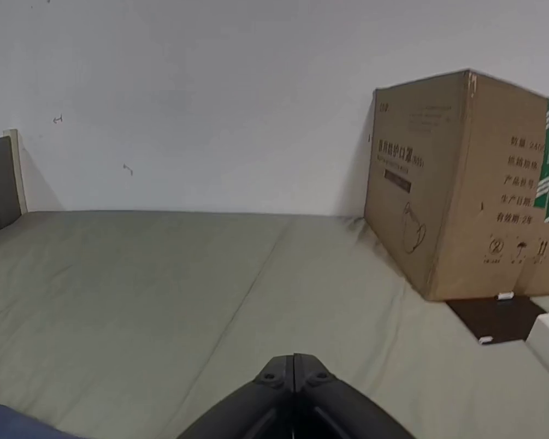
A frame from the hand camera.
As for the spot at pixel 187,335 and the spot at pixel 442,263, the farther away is the spot at pixel 442,263.
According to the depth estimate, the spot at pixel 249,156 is 1117 mm from the camera.
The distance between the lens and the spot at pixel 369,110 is 1060 mm.
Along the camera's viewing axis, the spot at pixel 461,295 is 603 mm out.
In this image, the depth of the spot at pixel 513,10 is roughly 865 mm.
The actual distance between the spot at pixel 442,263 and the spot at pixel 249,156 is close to 765 mm.
